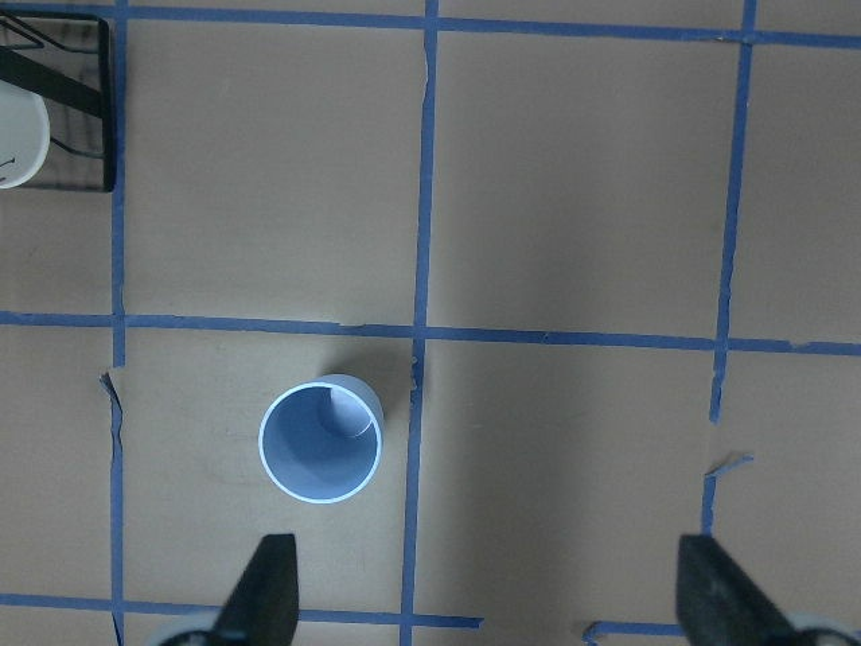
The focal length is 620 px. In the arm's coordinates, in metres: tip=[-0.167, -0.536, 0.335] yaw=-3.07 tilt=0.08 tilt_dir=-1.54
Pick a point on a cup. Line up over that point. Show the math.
Cup: pixel (320, 429)
Going straight down, the gripper lands at: (452, 384)
Gap right in the picture ~ -0.106 m
Gap up in the picture ~ -0.034 m
Picture right, in the arm's axes = (cos(yaw), sin(yaw)) = (cos(-3.07), sin(-3.07)) = (-0.997, -0.072)
Picture up, in the arm's axes = (-sin(yaw), cos(yaw)) = (0.072, -0.997)
Move = gap right * picture right + gap up * picture up = -0.106 * (-0.997, -0.072) + (-0.034) * (0.072, -0.997) = (0.103, 0.042) m
New position = tip + move = (-0.167, -0.536) + (0.103, 0.042) = (-0.064, -0.494) m
Length of the move = sqrt(0.103**2 + 0.042**2) = 0.111 m
Already lined up (within 0.02 m)? 0.111 >= 0.02, so no
